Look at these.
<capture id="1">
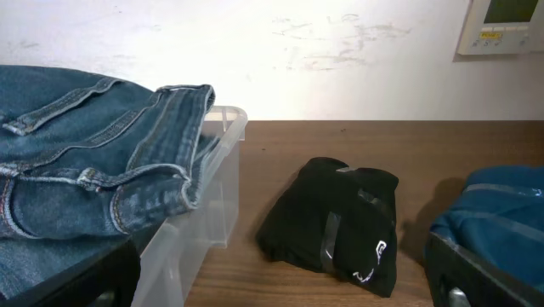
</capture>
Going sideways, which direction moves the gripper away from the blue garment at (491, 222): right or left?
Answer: left
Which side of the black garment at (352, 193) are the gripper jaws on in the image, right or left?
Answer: left
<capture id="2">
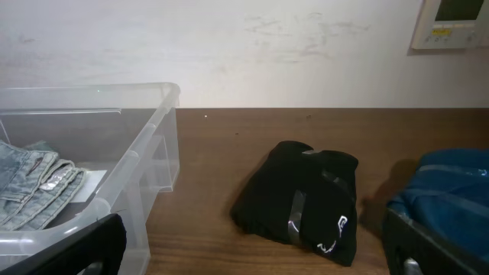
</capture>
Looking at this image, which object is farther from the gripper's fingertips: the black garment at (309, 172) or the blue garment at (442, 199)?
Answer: the blue garment
